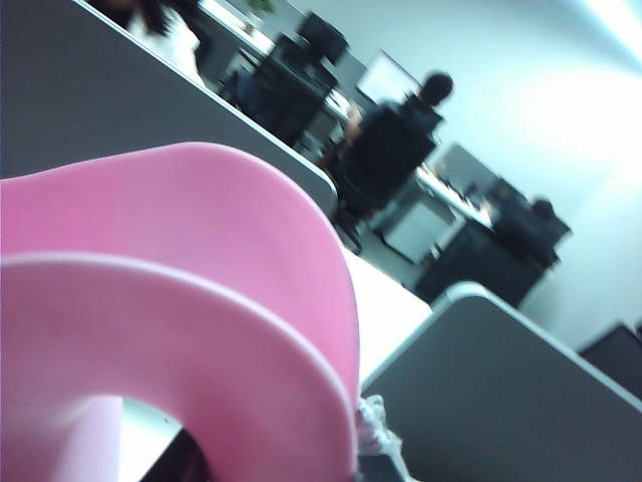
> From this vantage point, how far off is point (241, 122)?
1.6 feet
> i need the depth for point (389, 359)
2.1 feet
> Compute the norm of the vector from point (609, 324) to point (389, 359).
10.1 feet
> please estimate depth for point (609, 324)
10.2 feet
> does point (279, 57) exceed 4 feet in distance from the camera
Yes
